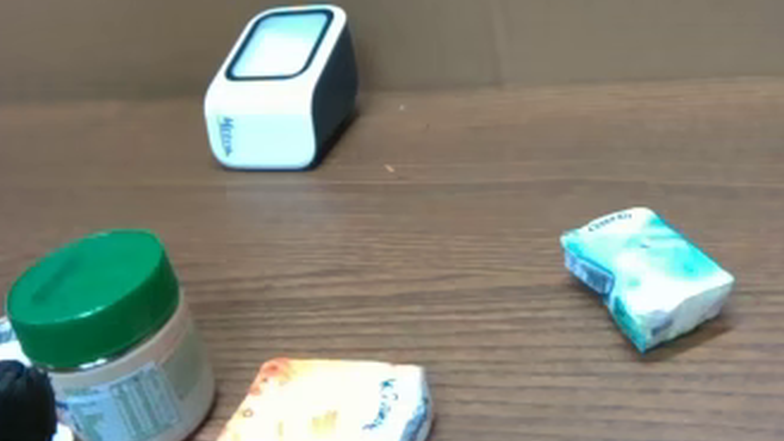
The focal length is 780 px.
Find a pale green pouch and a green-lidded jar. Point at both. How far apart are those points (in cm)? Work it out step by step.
Pale green pouch: pixel (658, 282), depth ≈ 34.6 cm
Green-lidded jar: pixel (98, 311), depth ≈ 30.4 cm
Offset in the image plane ≈ 23.2 cm
Depth offset = 34.6 − 30.4 = 4.2 cm
Total distance = √(offset in the image plane² + depth offset²) = √(23.2² + 4.2²) = 23.6 cm
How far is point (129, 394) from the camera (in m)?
0.320
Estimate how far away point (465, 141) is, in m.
0.575
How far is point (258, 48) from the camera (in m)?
0.601
